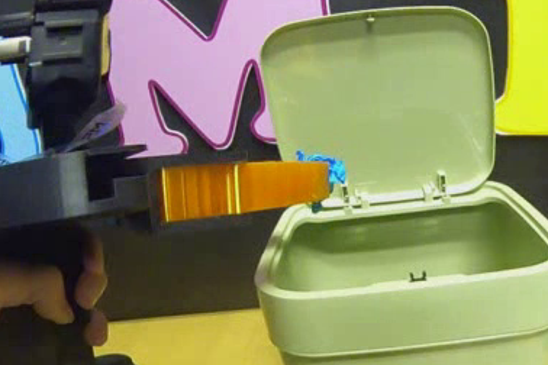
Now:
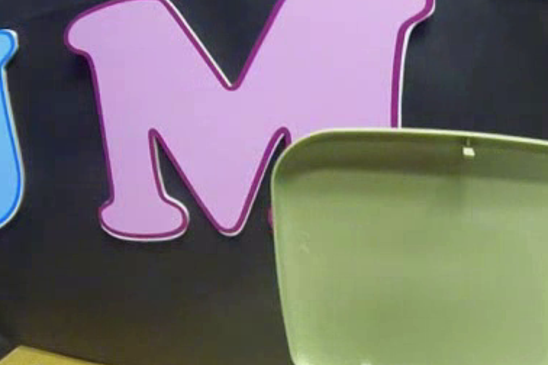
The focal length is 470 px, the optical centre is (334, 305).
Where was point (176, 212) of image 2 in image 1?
[177, 140]
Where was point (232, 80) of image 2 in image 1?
[207, 34]
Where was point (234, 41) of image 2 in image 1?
[203, 7]
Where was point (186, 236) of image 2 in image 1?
[187, 157]
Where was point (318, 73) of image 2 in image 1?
[269, 20]
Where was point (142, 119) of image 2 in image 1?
[141, 74]
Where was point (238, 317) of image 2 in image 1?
[238, 228]
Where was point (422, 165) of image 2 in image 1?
[342, 39]
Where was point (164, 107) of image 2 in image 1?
[157, 62]
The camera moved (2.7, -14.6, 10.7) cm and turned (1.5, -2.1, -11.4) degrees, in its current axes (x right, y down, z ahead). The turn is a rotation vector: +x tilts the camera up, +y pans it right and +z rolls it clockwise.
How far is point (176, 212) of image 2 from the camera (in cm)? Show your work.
Same point in image 1: (177, 140)
Lens distortion: too large to triangulate
Depth by eye ≈ 44.7 cm
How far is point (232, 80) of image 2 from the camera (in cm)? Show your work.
Same point in image 1: (207, 34)
Lens distortion: too large to triangulate
Depth by eye ≈ 35.1 cm
